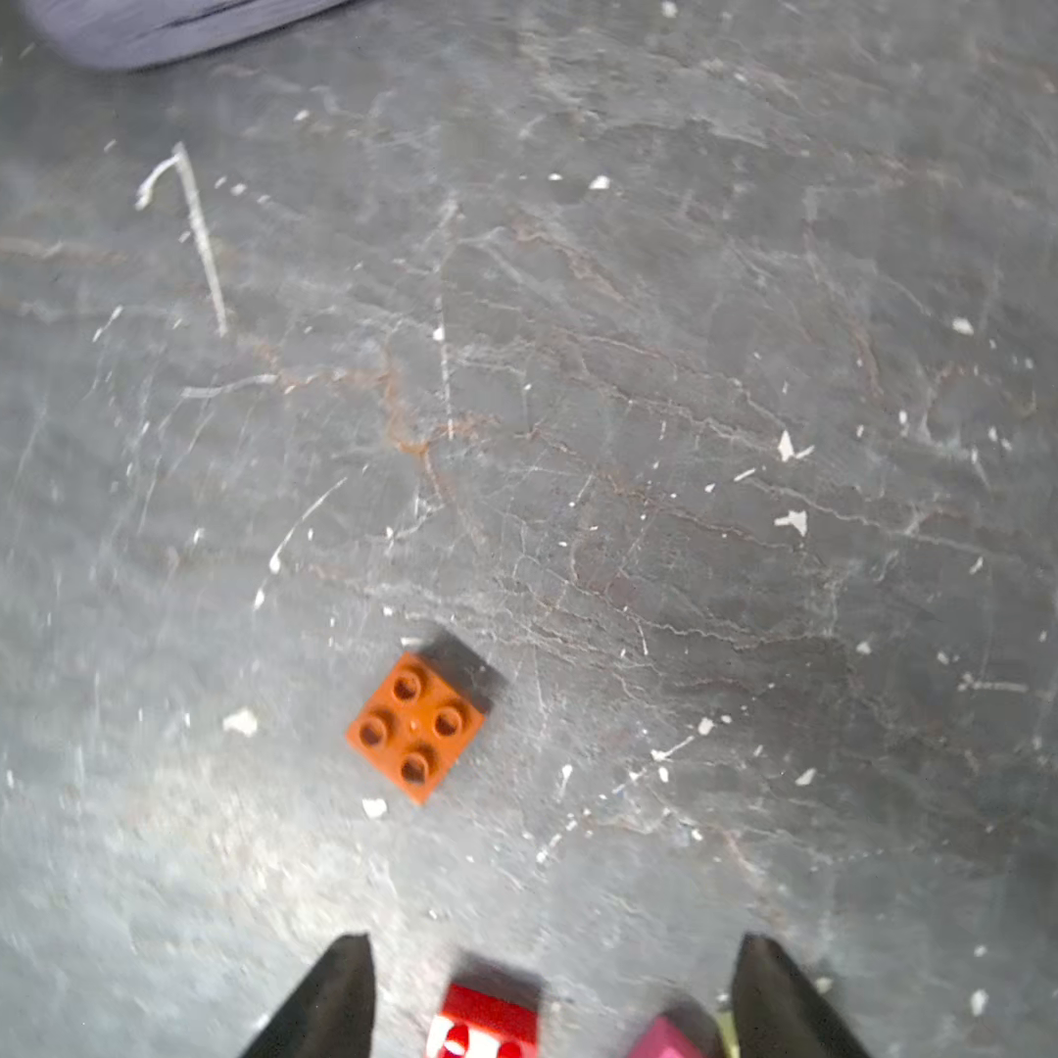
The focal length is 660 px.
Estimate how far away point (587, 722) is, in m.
0.221
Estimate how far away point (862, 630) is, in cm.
22.4
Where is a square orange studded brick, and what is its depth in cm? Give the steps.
Location: (417, 724)
Edge pixels: (382, 771), (448, 684)
Apparent size = sqrt((448 - 382)^2 + (771 - 684)^2) = 109 px
Real size ≈ 3.2 cm
Depth = focal length * real size / apparent size = 660 * 3.2 / 109 = 19.4 cm
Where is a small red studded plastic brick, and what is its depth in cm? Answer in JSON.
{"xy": [483, 1034], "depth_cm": 19.7}
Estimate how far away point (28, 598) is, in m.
0.224
